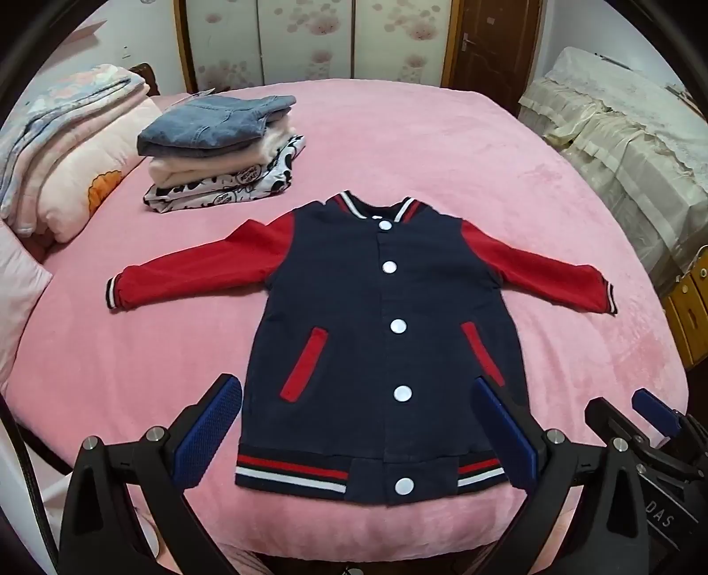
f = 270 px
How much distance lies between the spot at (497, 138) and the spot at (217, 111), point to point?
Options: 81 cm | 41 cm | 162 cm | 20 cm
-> 81 cm
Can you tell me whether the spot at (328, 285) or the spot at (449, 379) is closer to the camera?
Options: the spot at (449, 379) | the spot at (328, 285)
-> the spot at (449, 379)
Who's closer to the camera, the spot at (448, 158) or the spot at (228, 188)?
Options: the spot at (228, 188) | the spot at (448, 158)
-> the spot at (228, 188)
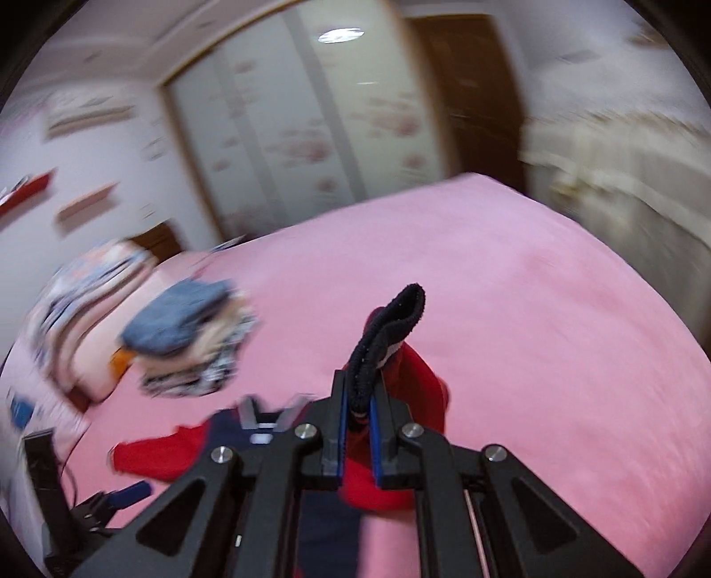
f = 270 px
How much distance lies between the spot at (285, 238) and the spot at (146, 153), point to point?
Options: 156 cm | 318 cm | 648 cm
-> 156 cm
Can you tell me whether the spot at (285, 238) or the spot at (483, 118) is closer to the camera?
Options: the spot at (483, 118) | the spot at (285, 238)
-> the spot at (285, 238)
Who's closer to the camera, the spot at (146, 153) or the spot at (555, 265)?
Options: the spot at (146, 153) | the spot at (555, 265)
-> the spot at (555, 265)
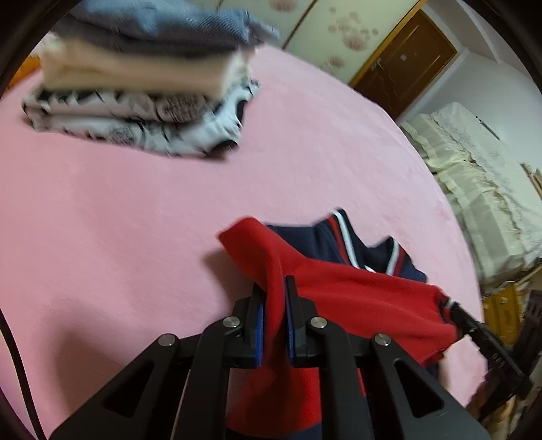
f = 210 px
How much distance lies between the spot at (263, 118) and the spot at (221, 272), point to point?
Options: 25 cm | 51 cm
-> 25 cm
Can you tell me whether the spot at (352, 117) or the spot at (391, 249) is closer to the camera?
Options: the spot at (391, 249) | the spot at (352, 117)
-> the spot at (391, 249)
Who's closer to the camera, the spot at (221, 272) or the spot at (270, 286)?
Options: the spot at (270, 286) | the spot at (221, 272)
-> the spot at (270, 286)
